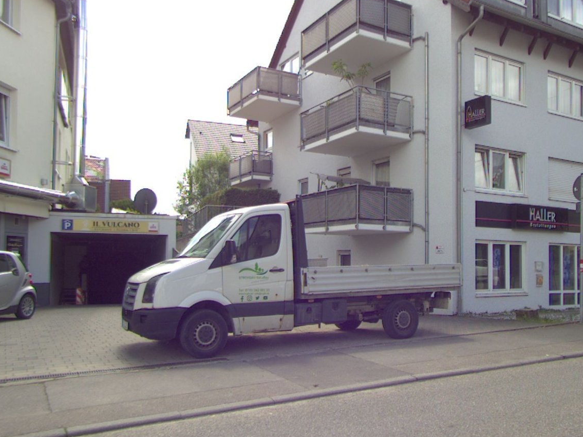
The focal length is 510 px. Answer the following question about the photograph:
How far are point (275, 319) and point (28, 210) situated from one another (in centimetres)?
1061

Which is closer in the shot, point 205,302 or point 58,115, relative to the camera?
point 205,302

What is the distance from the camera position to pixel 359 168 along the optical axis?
17.2 meters

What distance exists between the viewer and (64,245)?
79.4ft

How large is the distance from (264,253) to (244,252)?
1.09 feet

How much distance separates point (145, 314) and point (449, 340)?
500cm

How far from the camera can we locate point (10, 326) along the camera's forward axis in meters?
9.47

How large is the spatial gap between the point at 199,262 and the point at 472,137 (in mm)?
9795

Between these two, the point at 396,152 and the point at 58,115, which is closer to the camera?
the point at 396,152

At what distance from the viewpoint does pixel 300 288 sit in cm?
801

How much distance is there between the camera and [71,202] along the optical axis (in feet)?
53.9

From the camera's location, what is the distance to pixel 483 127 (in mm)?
14534

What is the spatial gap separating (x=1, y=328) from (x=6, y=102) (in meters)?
7.94

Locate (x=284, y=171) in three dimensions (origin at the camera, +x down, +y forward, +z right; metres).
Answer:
(-1.95, 21.83, -0.32)

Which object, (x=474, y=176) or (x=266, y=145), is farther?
(x=266, y=145)

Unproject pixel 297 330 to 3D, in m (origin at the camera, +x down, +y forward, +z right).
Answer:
(2.04, 9.53, 0.12)

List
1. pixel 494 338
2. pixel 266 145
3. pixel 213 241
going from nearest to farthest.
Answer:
pixel 213 241
pixel 494 338
pixel 266 145

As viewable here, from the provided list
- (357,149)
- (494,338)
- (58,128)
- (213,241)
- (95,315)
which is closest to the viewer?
(213,241)

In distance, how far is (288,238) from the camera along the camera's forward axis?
8175 mm

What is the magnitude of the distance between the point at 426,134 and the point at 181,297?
31.8 ft

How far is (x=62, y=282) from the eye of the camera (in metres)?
24.1

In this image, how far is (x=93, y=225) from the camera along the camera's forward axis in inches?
638

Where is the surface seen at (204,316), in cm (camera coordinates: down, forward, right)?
(140, 743, -128)
